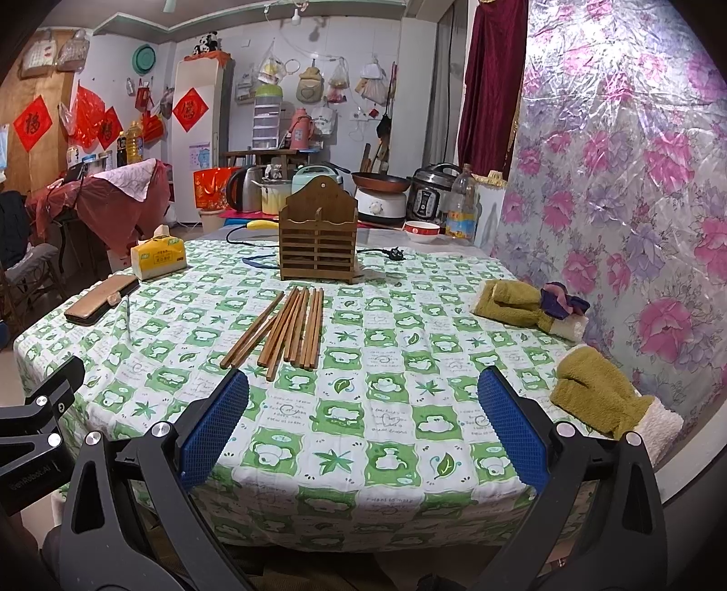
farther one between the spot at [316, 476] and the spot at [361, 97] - The spot at [361, 97].
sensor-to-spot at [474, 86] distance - 96.1 centimeters.
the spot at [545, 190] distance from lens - 59.7 centimeters.
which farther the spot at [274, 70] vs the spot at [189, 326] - The spot at [274, 70].
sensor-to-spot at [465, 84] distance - 101.9 centimeters.
